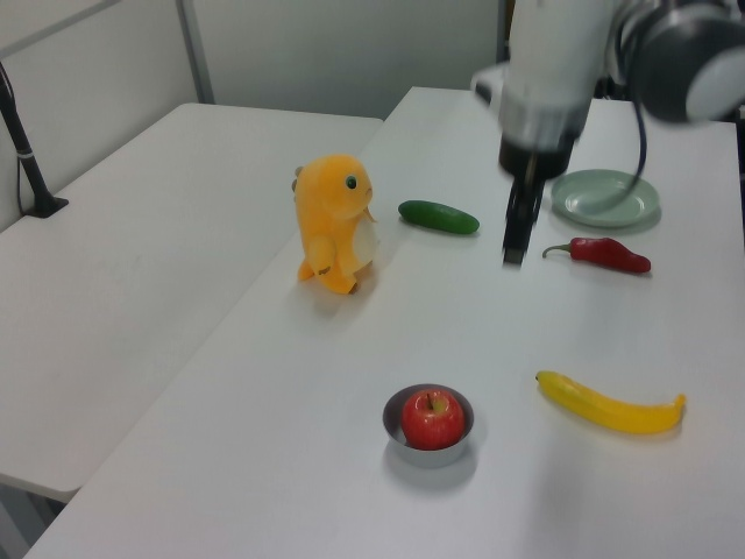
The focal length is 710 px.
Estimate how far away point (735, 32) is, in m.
0.568
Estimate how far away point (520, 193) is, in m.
0.761
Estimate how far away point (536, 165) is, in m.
0.729
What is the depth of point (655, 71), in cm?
59.0
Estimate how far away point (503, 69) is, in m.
0.738
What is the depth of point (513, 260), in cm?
80.9
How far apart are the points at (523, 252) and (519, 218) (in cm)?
4.4
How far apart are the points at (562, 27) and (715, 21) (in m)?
0.119
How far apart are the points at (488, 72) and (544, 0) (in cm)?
14.1
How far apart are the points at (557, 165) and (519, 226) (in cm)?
7.4
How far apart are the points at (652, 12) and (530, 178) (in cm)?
19.8
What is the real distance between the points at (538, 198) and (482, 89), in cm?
13.3
